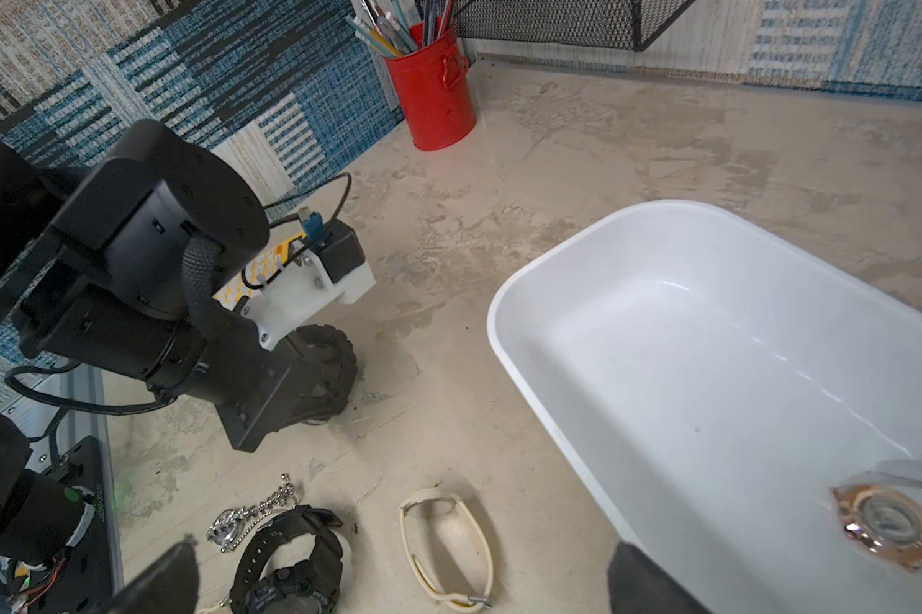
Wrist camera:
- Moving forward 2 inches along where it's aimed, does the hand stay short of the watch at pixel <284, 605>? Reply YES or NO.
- YES
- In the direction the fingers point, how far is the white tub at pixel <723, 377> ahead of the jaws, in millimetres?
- About 167 millimetres
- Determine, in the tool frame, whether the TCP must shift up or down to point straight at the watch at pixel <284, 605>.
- Down
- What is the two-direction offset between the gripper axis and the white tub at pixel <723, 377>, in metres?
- Right: 0.203 metres, down: 0.055 metres
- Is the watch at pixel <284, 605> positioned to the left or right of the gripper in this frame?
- Left
